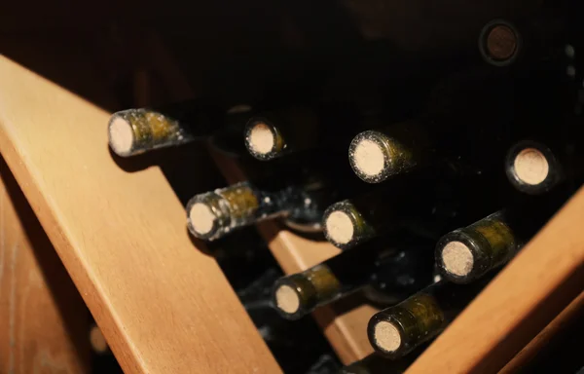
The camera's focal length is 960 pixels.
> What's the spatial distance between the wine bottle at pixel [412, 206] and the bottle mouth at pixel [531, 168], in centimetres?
roughly 11.5cm
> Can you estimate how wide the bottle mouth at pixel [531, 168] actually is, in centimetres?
About 3.0cm.
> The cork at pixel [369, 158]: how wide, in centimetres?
Something like 2.1cm.
